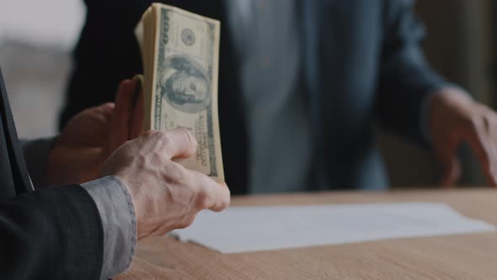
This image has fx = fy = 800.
gripper opening for the banknote near (183, 79) (inches)	3
object length the banknote near (183, 79) (inches)	6
the banknote near (183, 79) camera distance (inches)	28
